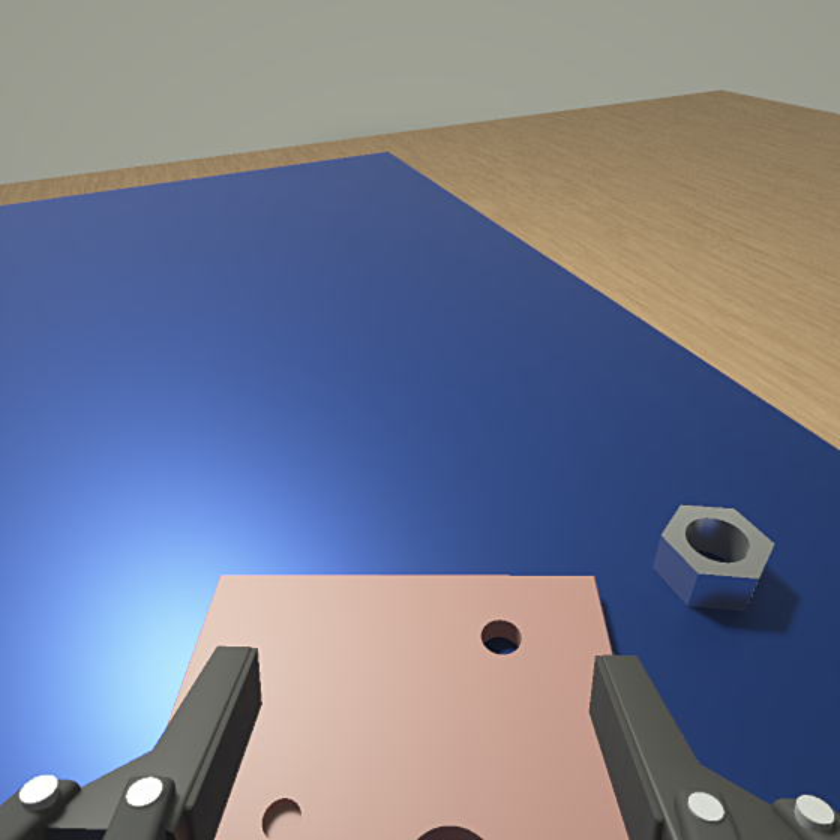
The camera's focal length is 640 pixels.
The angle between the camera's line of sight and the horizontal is 36 degrees.
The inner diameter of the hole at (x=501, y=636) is 0.5 in.
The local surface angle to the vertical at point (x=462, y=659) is 90 degrees.
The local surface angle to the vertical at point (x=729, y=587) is 0 degrees.
